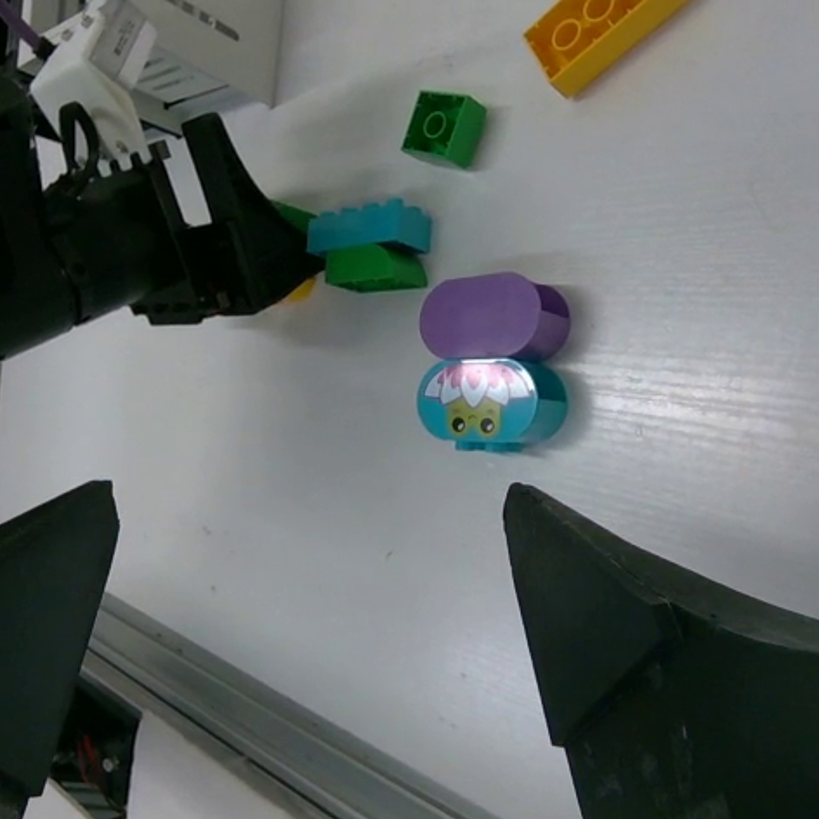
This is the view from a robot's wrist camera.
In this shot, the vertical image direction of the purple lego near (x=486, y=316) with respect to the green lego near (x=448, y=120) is down.
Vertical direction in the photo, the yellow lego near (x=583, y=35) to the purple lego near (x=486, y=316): down.
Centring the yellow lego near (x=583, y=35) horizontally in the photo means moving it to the left.
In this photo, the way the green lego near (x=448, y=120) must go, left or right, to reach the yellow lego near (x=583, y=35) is right.
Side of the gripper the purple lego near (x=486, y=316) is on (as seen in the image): right
